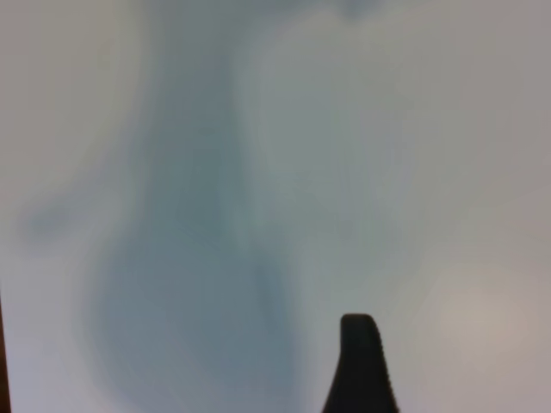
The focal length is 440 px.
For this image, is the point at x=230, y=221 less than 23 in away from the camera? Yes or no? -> yes
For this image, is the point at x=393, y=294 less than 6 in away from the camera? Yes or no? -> no
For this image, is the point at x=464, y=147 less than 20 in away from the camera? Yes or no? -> yes
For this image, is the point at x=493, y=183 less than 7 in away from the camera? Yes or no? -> no
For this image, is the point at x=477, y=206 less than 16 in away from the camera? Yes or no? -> yes
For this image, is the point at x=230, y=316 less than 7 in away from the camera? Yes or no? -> no
